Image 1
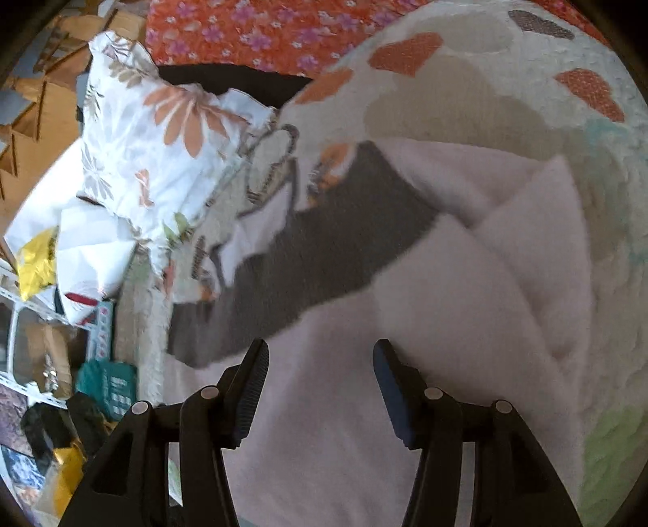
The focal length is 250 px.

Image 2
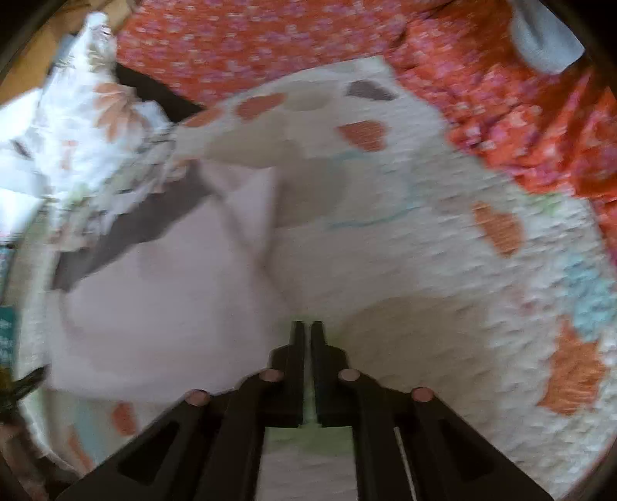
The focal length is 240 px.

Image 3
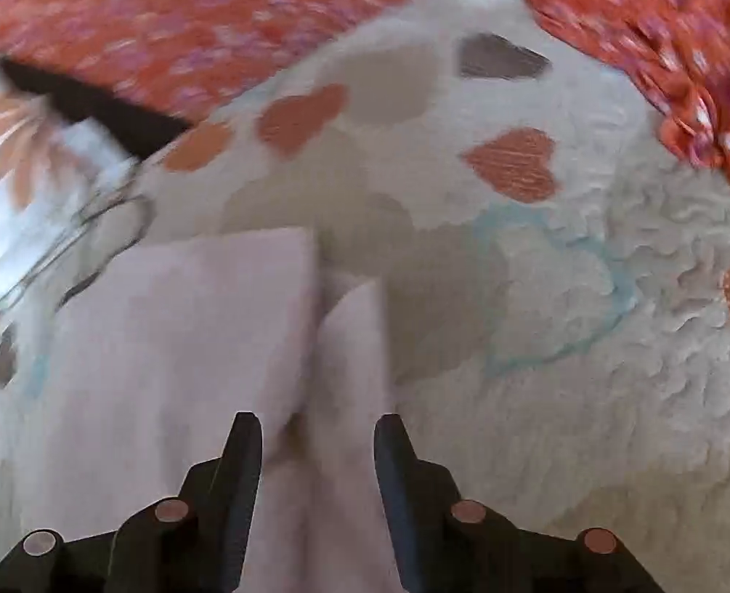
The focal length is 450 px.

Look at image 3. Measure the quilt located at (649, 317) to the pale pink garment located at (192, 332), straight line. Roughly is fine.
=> 9 inches
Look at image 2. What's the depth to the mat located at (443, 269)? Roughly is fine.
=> 6 inches
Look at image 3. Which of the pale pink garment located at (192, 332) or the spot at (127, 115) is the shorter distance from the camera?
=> the pale pink garment located at (192, 332)
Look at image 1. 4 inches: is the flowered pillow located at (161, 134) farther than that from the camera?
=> yes
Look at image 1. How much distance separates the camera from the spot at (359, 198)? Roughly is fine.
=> 6 inches
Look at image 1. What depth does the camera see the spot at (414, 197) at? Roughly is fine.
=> 5 inches
